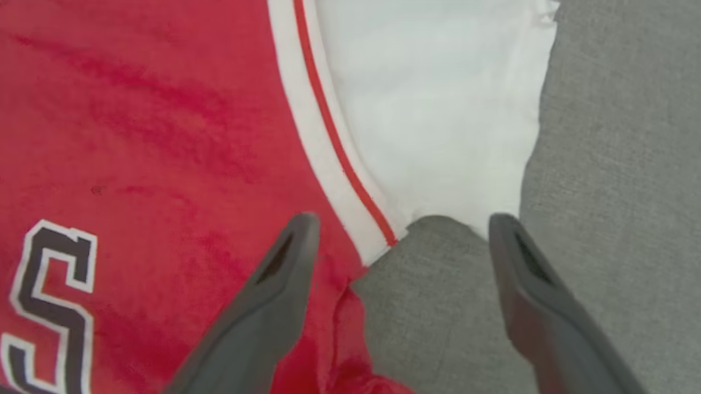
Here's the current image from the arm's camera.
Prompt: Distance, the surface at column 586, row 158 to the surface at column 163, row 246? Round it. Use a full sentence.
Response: The actual distance between the surface at column 586, row 158 and the surface at column 163, row 246 is close to 7 in.

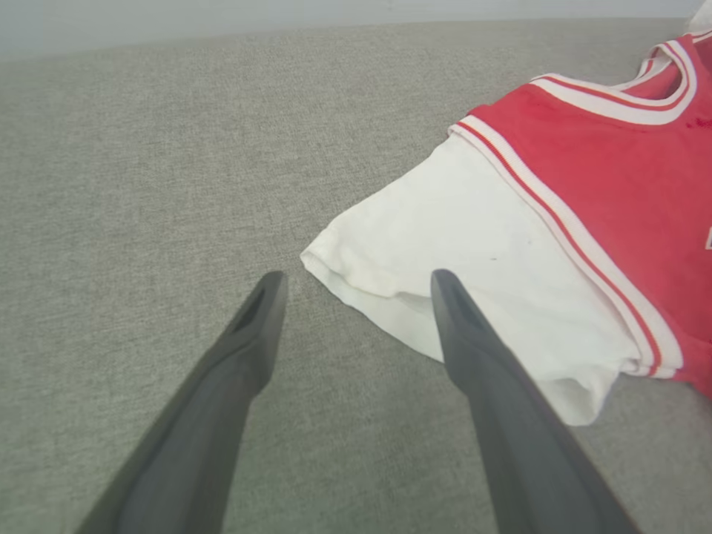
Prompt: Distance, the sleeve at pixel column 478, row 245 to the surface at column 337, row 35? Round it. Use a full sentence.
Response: The actual distance between the sleeve at pixel column 478, row 245 and the surface at column 337, row 35 is close to 8 in.

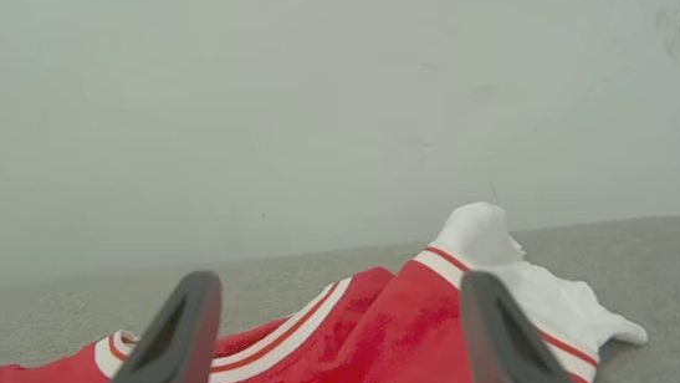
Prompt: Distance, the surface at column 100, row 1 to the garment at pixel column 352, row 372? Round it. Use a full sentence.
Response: The actual distance between the surface at column 100, row 1 and the garment at pixel column 352, row 372 is close to 17 in.

